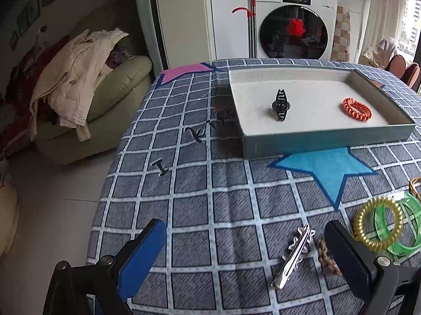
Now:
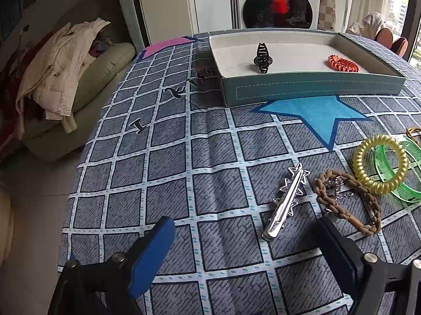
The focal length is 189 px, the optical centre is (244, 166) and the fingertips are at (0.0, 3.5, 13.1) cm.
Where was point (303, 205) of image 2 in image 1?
[306, 260]
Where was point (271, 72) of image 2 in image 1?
[289, 127]
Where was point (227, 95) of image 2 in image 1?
[247, 150]
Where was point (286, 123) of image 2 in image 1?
[299, 181]
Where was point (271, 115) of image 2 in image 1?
[286, 171]
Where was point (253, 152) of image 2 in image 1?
[268, 211]
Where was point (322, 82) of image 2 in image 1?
[335, 137]
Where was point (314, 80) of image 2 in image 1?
[328, 135]
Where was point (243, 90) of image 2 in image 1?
[262, 146]
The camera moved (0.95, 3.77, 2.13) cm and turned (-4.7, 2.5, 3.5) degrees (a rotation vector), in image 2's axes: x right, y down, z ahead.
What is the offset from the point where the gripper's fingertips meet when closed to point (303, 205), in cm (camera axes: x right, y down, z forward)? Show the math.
In image 1: (306, 260)
Lens distortion: too large to triangulate
Estimated depth ≈ 12.8 cm
Right of the camera ≈ 4.2 cm
Down from the camera ≈ 2.8 cm
From the fingertips = (right, down, depth) - fingertips = (4.2, 2.8, 12.8) - (0.0, 3.5, 13.1) = (4.2, -0.7, -0.3) cm
Between the fingers? maybe
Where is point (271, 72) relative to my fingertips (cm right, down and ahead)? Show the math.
In image 1: (289, 127)
Lens distortion: too large to triangulate
Estimated depth ≈ 23.7 cm
Right of the camera ≈ 3.8 cm
Down from the camera ≈ -13.0 cm
From the fingertips = (right, down, depth) - fingertips = (3.8, -13.0, 23.7) - (0.0, 3.5, 13.1) = (3.8, -16.5, 10.6) cm
Between the fingers? no
